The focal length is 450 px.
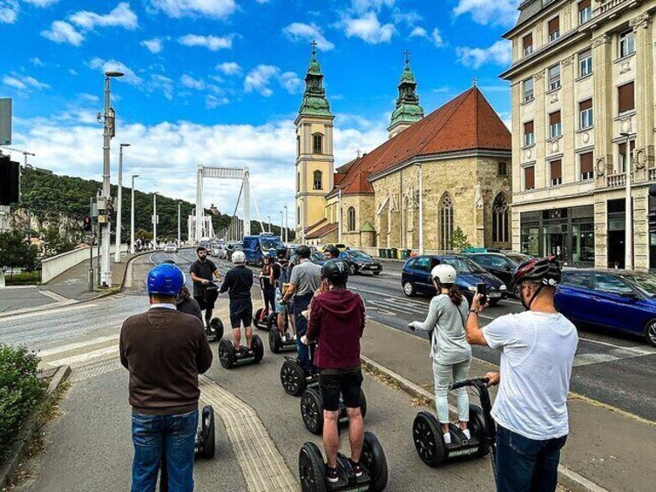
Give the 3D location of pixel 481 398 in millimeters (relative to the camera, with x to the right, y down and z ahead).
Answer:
(1026, 1021, 3030)

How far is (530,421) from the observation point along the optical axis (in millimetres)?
2325

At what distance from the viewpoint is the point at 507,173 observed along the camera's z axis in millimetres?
43337

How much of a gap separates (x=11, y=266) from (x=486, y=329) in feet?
116

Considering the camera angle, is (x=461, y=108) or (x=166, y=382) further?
(x=461, y=108)

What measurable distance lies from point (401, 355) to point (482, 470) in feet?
13.2

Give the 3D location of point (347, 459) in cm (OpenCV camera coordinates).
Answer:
(15, 166, 350)

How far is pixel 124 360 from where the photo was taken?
2796 millimetres

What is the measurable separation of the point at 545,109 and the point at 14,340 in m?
33.0

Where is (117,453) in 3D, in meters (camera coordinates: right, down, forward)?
(-2.02, 1.99, 4.26)

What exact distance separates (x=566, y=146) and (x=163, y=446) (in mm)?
32324

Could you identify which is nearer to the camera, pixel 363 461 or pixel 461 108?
pixel 363 461

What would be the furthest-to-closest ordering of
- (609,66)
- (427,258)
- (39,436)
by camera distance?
(609,66) > (427,258) > (39,436)

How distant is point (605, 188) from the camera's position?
26181 mm

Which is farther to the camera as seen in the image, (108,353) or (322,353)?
(108,353)

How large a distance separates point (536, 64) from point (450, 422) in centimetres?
3400

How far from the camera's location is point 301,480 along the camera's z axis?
345 cm

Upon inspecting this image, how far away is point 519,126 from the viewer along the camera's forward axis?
34.1 m

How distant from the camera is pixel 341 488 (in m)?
3.27

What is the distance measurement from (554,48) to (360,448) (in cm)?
3390

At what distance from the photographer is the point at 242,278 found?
7.21 metres

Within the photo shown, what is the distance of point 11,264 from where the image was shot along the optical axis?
98.1 ft

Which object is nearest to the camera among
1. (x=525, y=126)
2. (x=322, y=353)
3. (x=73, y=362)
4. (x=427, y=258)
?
(x=322, y=353)
